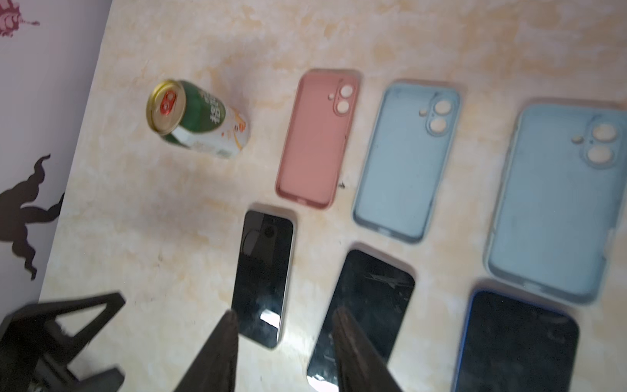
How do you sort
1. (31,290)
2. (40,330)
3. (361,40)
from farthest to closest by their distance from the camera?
(31,290) > (361,40) > (40,330)

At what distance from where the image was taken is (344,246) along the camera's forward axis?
299mm

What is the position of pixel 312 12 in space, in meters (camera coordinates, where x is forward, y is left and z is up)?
(0.325, 0.003, 0.222)

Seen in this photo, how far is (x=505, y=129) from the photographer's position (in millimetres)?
260

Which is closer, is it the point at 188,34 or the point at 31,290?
the point at 188,34

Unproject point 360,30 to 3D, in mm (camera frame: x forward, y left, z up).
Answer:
(305, -55, 184)

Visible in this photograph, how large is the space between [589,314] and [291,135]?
30.6 centimetres

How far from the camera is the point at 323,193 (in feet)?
1.015

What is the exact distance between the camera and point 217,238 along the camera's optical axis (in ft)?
1.154

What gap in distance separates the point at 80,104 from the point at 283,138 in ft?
1.710

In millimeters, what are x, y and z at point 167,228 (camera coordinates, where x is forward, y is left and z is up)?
(380, 226, -46)

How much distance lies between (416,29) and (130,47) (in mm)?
484

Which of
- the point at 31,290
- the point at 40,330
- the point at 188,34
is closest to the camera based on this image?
the point at 40,330

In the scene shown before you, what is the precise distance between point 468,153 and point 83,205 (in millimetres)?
613

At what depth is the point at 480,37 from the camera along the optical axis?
268 mm

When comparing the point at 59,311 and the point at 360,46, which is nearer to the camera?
the point at 59,311

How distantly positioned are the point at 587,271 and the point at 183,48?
0.538 m

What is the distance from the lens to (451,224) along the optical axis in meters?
0.269

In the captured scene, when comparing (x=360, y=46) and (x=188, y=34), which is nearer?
(x=360, y=46)

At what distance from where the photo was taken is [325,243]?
1.005 ft

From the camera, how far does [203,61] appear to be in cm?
37.5

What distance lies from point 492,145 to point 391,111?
9.7 cm

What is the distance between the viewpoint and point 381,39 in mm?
297
